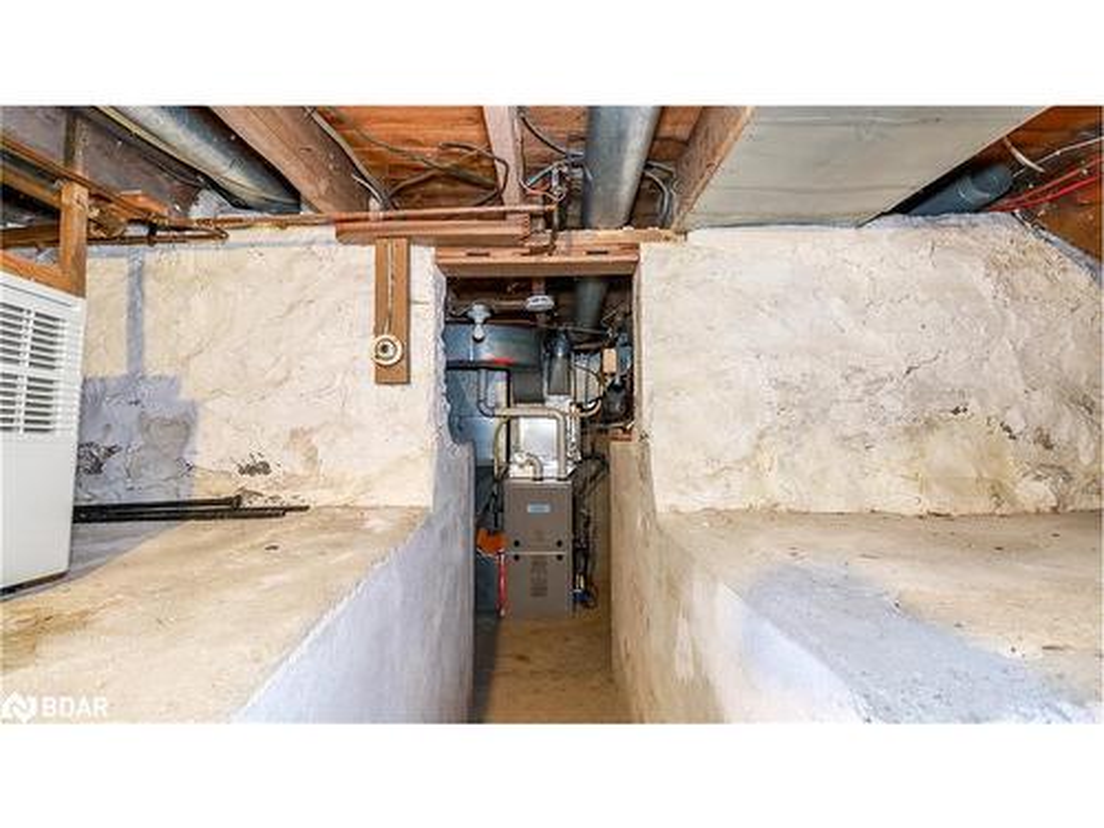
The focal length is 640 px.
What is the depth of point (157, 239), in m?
2.973
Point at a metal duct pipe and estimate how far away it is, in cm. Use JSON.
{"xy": [610, 186], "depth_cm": 260.3}
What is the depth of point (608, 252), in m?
3.117
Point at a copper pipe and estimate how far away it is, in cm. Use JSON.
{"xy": [374, 217], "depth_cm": 294.3}
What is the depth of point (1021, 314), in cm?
299.0
